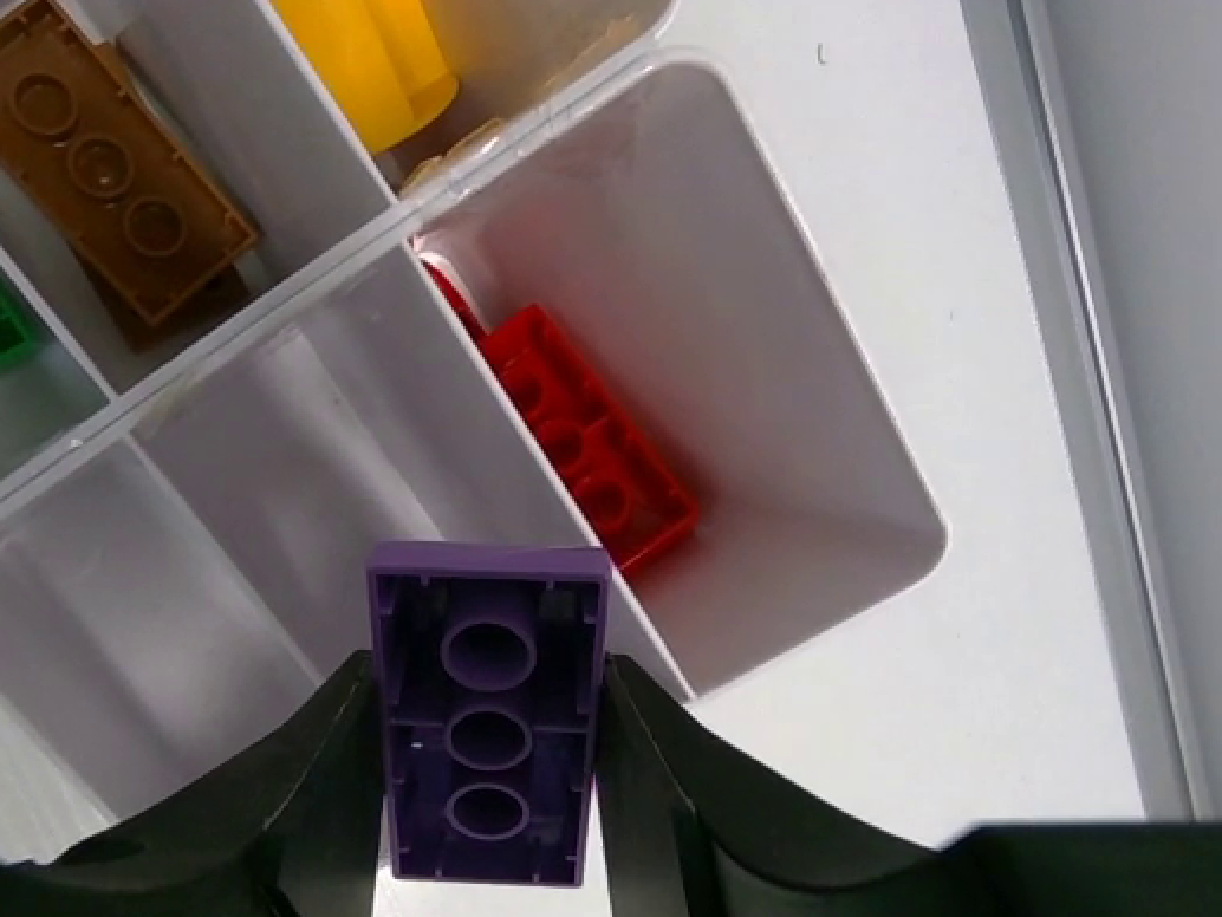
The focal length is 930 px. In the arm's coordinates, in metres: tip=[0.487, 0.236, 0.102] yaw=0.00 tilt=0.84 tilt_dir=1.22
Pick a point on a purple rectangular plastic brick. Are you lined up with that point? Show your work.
Purple rectangular plastic brick: pixel (485, 629)
Spot straight below the gripper: (489, 680)
Error right in the picture ≈ -0.006 m
Error up in the picture ≈ 0.011 m
Picture right, in the arm's axes = (cos(yaw), sin(yaw)) = (cos(0.00), sin(0.00)) = (1.000, 0.000)
Picture up, in the arm's axes = (-sin(yaw), cos(yaw)) = (0.000, 1.000)
Move = error right × picture right + error up × picture up = -0.006 × (1.000, 0.000) + 0.011 × (0.000, 1.000) = (-0.006, 0.011) m
New position = tip + move = (0.487, 0.236) + (-0.006, 0.011) = (0.481, 0.247) m
Length of the move = √((-0.006)² + 0.011²) = 0.013 m
Lined up (within 0.02 m)? 0.013 < 0.02, so yes
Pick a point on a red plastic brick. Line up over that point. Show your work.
Red plastic brick: pixel (634, 499)
Spot straight below the gripper: (489, 680)
Error right in the picture ≈ 0.053 m
Error up in the picture ≈ 0.027 m
Picture right, in the arm's axes = (cos(yaw), sin(yaw)) = (cos(0.00), sin(0.00)) = (1.000, 0.000)
Picture up, in the arm's axes = (-sin(yaw), cos(yaw)) = (0.000, 1.000)
Move = error right × picture right + error up × picture up = 0.053 × (1.000, 0.000) + 0.027 × (0.000, 1.000) = (0.053, 0.027) m
New position = tip + move = (0.487, 0.236) + (0.053, 0.027) = (0.540, 0.263) m
Length of the move = √(0.053² + 0.027²) = 0.059 m
Lined up already (within 0.02 m)? 0.059 ≥ 0.02, so no
